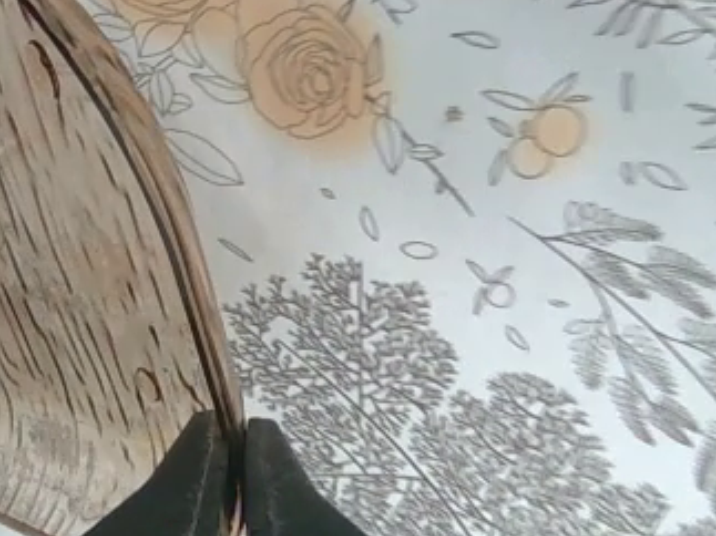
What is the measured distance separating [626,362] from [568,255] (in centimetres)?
2.7

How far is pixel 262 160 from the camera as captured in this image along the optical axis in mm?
192

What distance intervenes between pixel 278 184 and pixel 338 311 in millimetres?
32

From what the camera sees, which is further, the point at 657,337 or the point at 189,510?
the point at 657,337

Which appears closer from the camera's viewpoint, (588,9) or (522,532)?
(588,9)

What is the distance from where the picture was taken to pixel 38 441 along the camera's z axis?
229mm

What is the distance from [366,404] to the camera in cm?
20.8

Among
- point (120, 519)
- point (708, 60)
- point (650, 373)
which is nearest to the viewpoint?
point (120, 519)

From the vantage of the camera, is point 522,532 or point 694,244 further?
point 522,532

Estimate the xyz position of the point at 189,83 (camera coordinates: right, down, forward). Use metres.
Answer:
(-0.037, -0.040, 0.189)

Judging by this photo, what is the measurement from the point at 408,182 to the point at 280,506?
102mm

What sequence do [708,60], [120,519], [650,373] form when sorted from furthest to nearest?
[650,373] > [708,60] > [120,519]

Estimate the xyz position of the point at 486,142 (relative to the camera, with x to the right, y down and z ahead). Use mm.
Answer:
(26, -25, 184)

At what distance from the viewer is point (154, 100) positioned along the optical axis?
19.2 cm

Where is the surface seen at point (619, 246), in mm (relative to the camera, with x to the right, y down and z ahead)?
(53, -4, 187)

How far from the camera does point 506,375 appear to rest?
20.0cm

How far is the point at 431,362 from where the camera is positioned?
0.662 feet

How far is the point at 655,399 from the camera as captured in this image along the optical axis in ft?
0.644

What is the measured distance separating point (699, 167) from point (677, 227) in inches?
0.49

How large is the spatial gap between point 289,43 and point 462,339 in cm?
7.5

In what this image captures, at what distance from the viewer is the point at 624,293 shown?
19.0cm

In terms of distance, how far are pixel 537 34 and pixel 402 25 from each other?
0.026 metres

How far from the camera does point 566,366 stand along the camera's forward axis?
0.197m
